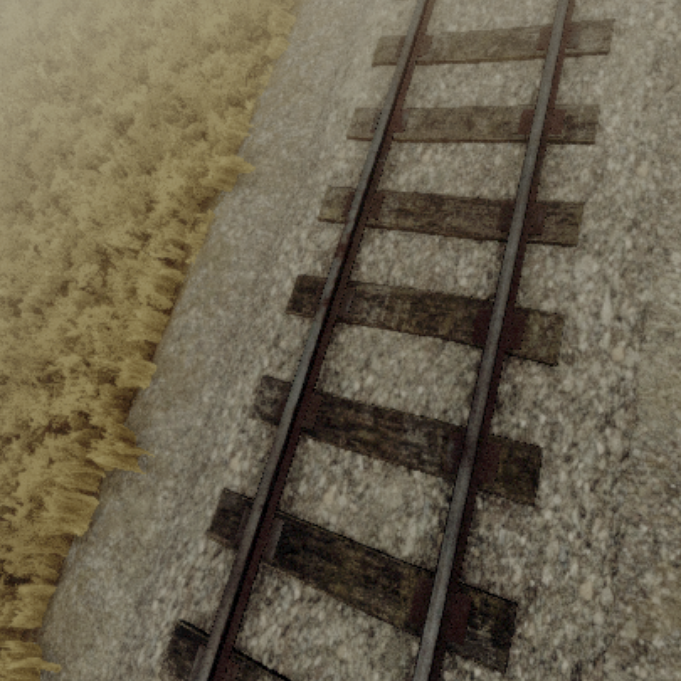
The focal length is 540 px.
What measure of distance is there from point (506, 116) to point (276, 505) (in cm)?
414

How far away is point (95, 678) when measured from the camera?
201 inches

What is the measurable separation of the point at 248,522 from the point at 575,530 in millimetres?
2462

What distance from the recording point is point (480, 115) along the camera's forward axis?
5.11m

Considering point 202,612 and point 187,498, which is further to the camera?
point 187,498

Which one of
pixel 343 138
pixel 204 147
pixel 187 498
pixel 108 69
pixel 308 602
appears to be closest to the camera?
pixel 308 602

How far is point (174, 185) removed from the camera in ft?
21.8

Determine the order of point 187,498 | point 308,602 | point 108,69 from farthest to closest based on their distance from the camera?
point 108,69 → point 187,498 → point 308,602

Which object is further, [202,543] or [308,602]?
[202,543]

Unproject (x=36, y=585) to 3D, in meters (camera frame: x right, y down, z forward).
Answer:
(-2.99, 2.36, 5.68)

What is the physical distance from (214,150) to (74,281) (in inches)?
104

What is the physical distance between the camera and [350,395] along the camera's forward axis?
15.8 feet

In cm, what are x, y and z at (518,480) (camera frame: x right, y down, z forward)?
(129, 98, 409)

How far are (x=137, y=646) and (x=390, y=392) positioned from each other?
3.02m

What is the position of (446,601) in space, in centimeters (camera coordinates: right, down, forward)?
(72, 173, 394)

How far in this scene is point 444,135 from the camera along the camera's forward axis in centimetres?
520

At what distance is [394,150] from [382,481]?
3248 millimetres

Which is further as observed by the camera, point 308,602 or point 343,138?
point 343,138

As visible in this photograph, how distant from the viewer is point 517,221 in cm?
447

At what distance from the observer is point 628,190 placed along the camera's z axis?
14.7 feet

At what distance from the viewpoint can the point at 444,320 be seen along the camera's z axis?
4642mm

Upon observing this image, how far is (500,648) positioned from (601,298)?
8.50ft

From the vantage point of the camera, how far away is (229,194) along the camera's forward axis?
6417mm
